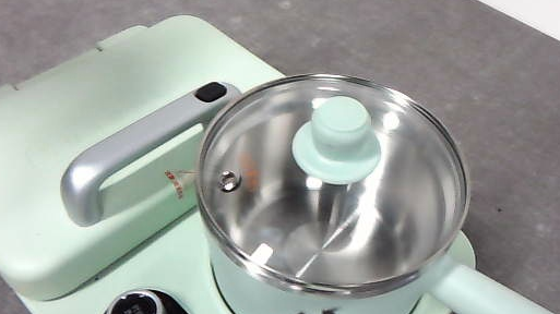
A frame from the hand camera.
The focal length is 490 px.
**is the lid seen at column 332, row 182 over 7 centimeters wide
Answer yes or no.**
yes

